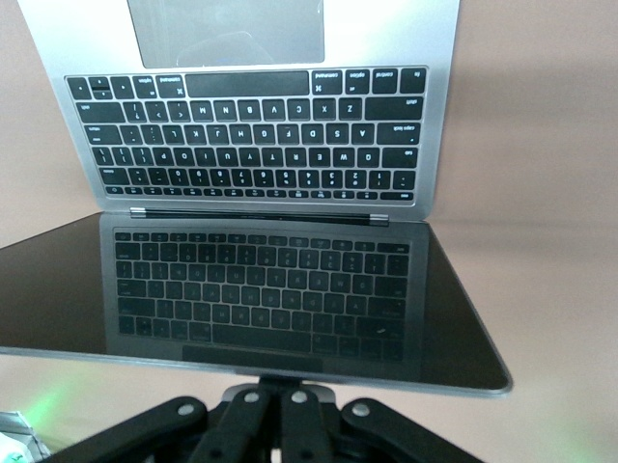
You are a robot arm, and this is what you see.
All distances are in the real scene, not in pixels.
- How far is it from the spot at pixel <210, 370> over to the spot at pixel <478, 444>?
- 46.1 centimetres
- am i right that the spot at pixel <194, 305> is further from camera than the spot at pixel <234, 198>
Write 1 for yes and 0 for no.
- 0
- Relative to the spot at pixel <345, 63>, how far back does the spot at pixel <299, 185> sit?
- 5.3 centimetres
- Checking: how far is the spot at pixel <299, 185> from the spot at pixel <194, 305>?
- 14.9 centimetres
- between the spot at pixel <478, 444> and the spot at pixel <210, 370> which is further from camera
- The spot at pixel <478, 444>
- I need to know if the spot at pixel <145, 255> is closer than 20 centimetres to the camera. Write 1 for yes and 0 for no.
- 0
